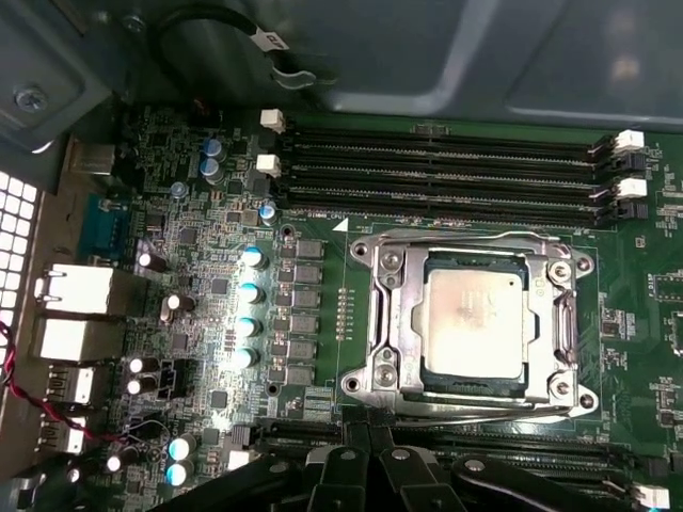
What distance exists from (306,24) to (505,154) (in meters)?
0.10

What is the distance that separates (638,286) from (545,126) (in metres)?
0.08

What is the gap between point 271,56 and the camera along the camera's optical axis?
16.0 centimetres

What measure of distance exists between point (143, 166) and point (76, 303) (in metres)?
0.07

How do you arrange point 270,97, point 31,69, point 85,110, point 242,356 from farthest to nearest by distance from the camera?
point 270,97, point 242,356, point 85,110, point 31,69

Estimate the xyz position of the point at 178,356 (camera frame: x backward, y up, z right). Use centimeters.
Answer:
(-17.4, -3.9, -6.8)

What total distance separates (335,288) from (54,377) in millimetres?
112

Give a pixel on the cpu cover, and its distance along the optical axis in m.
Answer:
(398,321), 0.169 m

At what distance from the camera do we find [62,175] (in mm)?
158

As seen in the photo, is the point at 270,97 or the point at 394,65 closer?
the point at 394,65

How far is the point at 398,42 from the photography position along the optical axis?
15.1 centimetres

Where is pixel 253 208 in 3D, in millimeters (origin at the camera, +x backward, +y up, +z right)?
(-185, 23, -39)

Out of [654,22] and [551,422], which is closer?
[654,22]

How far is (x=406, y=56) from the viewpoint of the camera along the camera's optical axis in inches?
6.26

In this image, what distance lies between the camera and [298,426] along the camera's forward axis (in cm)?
16.5

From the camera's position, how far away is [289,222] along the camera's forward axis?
0.601 ft

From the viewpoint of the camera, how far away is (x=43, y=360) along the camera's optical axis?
15.2 cm

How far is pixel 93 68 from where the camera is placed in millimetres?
132
